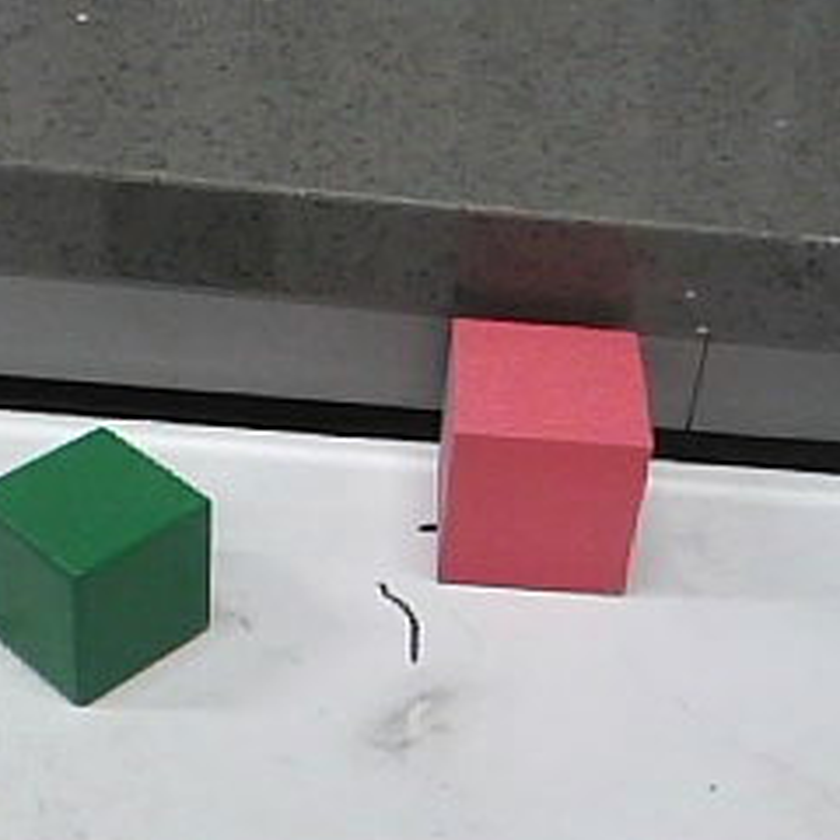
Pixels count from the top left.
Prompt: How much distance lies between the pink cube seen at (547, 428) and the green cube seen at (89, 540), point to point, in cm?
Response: 13.5 cm

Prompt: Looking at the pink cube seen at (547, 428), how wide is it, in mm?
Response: 60 mm

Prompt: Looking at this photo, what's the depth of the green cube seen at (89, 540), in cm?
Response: 46.0 cm

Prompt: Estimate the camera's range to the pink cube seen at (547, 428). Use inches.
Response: 19.7 in

